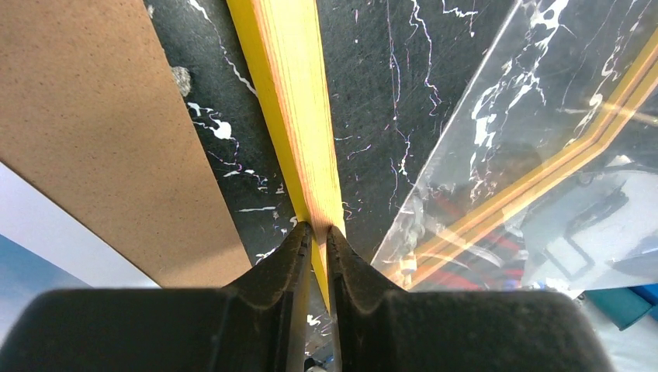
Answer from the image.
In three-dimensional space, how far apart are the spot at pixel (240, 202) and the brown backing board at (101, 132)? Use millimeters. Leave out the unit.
59
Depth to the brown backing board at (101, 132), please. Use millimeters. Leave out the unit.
84
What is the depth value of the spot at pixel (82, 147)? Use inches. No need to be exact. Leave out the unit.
3
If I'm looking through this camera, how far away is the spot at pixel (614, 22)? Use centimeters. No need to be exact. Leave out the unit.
21
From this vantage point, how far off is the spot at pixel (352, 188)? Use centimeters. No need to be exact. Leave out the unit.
17
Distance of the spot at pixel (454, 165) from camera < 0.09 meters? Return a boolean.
false
